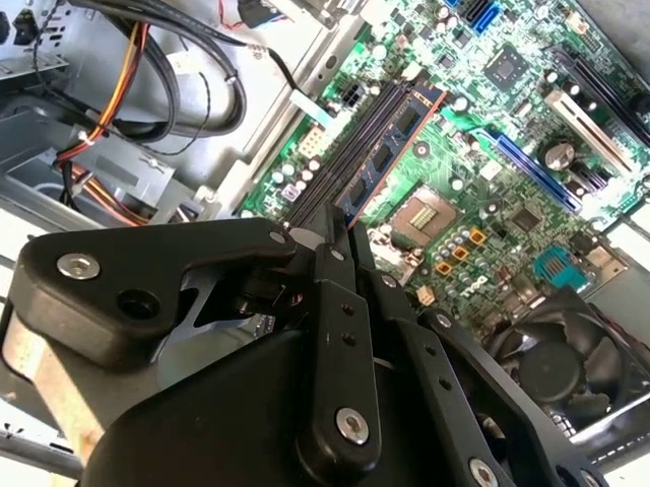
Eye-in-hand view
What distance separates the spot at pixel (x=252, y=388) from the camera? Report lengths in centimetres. 7 cm
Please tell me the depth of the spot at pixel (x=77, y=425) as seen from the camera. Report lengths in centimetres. 6 cm
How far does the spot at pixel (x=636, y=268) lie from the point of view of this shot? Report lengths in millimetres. 285 mm
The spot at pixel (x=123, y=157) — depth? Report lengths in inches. 10 in
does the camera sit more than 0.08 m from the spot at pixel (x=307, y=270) yes
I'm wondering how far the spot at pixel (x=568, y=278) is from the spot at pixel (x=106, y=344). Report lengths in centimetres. 33 cm
